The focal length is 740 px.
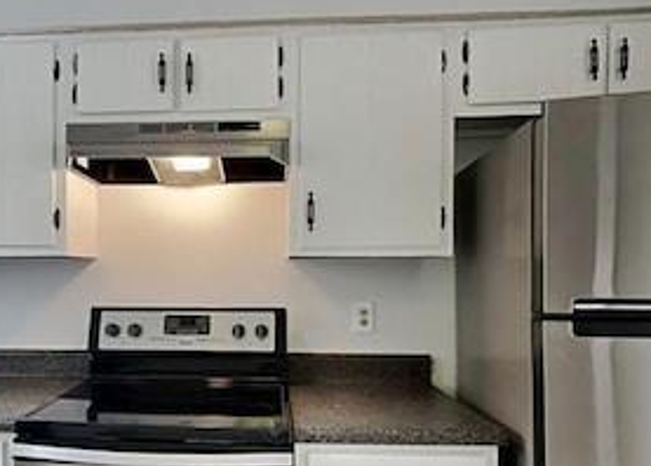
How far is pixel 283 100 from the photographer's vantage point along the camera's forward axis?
2.38 m

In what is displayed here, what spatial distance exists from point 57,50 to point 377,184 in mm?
1106

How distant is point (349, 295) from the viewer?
8.81 feet

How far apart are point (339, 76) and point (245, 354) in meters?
0.96

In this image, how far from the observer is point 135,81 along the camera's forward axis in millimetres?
2373

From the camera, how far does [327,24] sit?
2.41m

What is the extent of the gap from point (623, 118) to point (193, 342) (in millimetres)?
1484

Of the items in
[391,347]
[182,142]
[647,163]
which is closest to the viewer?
[647,163]

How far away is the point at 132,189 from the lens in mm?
2688

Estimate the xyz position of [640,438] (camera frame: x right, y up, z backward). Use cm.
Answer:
(69, -46, -171)

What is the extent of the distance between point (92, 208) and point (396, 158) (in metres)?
1.09

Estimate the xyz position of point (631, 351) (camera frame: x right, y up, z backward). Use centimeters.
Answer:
(67, -27, -174)

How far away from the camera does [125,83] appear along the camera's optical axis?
237 cm

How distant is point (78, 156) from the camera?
2258 mm

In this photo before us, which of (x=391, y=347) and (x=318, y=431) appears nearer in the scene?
(x=318, y=431)

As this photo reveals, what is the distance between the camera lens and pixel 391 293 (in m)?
2.69

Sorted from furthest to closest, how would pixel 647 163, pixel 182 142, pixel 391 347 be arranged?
pixel 391 347
pixel 182 142
pixel 647 163

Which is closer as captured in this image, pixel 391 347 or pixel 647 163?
pixel 647 163

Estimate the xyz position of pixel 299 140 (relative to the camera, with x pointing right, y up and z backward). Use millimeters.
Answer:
(-92, 281, -2375)

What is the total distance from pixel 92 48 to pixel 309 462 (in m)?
1.46

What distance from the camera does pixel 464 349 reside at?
2533mm

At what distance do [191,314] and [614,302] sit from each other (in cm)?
140

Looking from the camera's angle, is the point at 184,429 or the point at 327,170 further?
the point at 327,170
